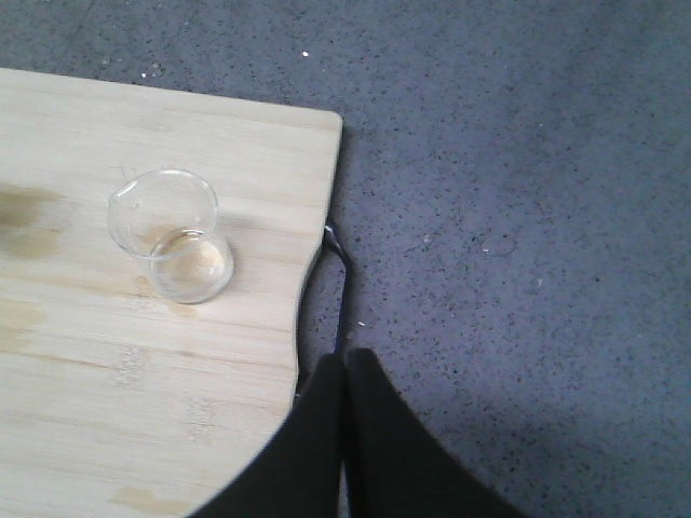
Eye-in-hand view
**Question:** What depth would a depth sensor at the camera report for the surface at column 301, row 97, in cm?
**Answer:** Approx. 38.7 centimeters

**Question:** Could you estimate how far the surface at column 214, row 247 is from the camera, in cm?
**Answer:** Approx. 29.7 centimeters

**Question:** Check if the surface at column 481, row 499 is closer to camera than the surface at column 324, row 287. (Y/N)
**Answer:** Y

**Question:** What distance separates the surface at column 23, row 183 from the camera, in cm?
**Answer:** Approx. 32.1 centimeters

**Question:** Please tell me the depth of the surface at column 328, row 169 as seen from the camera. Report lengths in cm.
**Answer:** Approx. 33.4 centimeters

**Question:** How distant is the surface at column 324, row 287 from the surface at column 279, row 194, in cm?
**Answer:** Approx. 6.4 centimeters

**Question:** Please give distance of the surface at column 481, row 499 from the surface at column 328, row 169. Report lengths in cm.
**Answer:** Approx. 28.3 centimeters

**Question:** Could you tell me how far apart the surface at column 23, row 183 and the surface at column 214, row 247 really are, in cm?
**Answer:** Approx. 12.9 centimeters

